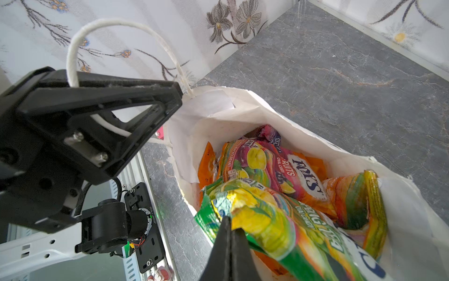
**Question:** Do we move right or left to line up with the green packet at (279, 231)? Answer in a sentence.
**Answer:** I'm going with right.

